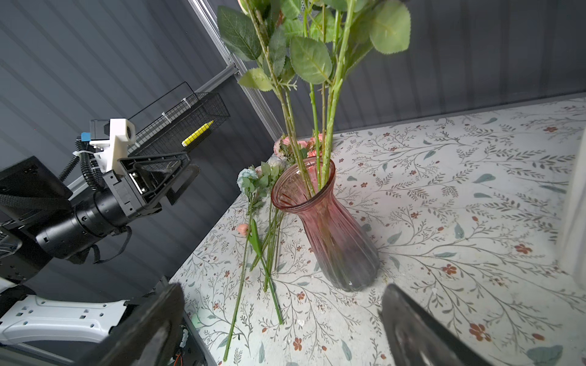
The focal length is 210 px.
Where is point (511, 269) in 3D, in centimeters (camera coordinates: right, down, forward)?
(30.4, 11.3, 27.2)

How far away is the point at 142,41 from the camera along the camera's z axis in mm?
667

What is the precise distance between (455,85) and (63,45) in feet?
3.377

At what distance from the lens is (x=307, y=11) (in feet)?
0.775

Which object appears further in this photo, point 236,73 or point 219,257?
point 236,73

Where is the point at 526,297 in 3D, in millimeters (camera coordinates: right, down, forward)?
(295, 135, 249)

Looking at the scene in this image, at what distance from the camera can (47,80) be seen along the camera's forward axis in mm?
537

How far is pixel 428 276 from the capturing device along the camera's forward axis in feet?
1.033

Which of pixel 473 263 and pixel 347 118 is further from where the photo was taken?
pixel 347 118

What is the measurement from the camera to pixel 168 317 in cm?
7.8

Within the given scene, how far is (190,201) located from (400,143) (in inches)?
28.69

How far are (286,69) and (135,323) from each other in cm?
25.5

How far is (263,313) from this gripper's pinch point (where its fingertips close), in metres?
0.389

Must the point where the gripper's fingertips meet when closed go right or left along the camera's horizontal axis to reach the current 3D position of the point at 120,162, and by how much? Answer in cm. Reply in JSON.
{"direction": "left", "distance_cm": 19.8}

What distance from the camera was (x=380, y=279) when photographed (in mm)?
348

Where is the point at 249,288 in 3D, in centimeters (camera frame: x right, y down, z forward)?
(-7.7, 24.4, 48.4)

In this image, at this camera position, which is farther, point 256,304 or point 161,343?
point 256,304

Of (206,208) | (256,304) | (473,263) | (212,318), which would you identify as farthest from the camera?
(206,208)

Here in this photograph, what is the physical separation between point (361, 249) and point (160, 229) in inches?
27.05

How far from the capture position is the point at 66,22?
1.822 feet

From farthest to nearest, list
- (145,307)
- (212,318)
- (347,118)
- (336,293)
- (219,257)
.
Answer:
1. (347,118)
2. (219,257)
3. (212,318)
4. (336,293)
5. (145,307)

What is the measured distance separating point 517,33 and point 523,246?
1.286ft

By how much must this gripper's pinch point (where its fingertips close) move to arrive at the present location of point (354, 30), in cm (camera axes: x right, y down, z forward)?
(6.7, -17.6, 9.3)

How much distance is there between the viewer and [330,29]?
0.759 ft

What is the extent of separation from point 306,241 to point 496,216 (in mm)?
336

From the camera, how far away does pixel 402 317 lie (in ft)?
0.268

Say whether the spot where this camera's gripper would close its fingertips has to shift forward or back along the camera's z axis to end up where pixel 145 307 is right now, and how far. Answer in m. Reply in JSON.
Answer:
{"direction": "back", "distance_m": 0.021}
